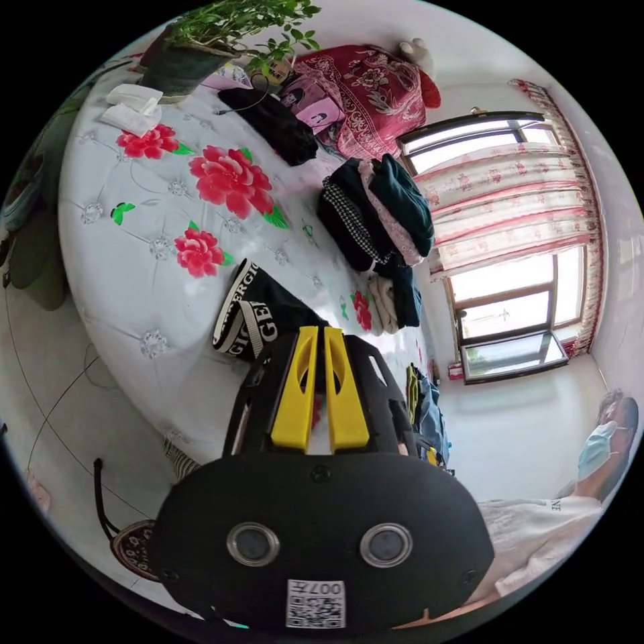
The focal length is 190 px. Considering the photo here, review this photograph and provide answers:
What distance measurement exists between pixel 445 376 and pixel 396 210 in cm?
312.0

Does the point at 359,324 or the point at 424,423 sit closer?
the point at 359,324

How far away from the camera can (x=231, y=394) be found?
11.36 inches

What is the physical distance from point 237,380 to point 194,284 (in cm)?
17.8

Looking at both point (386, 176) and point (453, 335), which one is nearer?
point (386, 176)

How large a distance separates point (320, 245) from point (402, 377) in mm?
990

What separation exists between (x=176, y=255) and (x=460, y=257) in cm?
245.1

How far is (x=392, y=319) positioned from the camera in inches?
36.82

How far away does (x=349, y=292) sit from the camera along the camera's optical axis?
735 mm

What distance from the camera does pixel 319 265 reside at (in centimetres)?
59.2

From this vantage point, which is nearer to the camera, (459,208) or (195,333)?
(195,333)

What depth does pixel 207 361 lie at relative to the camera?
0.873 ft

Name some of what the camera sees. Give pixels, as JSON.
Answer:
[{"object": "glossy white bed cover", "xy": [134, 268]}, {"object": "window", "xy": [510, 295]}]

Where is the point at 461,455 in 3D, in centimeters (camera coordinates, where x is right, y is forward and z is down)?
(187.9, 179.5, 174.2)

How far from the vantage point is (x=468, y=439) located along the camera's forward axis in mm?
1882

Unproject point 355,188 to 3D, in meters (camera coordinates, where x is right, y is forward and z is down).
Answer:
(0.100, 0.495, -0.430)

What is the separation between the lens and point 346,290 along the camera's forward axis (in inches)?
28.15

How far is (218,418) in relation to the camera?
258mm
